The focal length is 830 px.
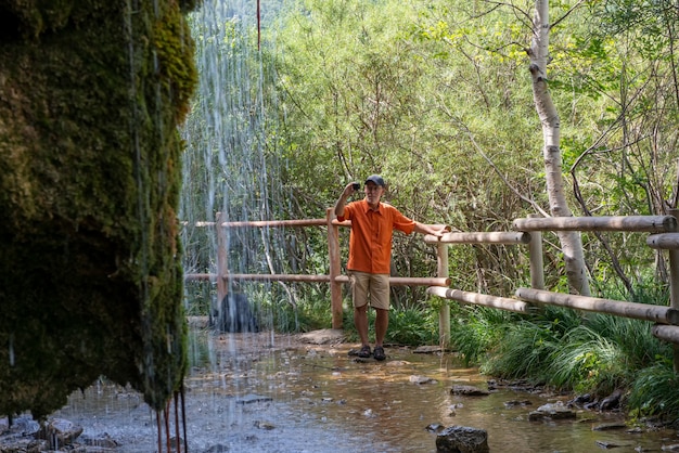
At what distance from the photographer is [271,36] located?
43.1 ft

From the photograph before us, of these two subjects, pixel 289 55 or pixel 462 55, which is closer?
pixel 462 55

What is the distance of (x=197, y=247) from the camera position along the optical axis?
13.7m

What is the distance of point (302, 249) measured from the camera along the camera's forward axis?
1296cm

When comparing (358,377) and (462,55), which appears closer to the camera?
(358,377)

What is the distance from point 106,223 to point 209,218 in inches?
477

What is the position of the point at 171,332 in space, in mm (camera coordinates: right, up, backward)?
(-475, -300, -2346)

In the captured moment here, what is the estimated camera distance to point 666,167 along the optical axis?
8.43 m

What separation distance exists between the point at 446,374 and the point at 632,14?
11.4 ft

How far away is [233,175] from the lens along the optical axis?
42.9 ft

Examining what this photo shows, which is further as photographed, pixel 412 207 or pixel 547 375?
pixel 412 207

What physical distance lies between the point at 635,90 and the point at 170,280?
7547mm

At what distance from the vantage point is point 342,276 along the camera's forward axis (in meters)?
10.3

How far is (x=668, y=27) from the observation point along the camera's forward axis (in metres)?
6.68

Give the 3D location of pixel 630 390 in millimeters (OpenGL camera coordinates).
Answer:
(1959, -1105, -5566)

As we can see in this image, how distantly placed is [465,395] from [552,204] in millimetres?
2032

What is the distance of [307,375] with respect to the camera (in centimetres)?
763

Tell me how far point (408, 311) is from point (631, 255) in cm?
258

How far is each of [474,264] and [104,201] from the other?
859 centimetres

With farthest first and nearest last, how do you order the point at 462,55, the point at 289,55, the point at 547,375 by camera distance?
the point at 289,55 > the point at 462,55 > the point at 547,375

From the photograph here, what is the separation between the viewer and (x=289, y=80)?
39.5 ft

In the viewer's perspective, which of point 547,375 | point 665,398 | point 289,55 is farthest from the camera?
point 289,55

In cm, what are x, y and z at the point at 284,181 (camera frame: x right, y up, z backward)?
(-83, 68, -1250)
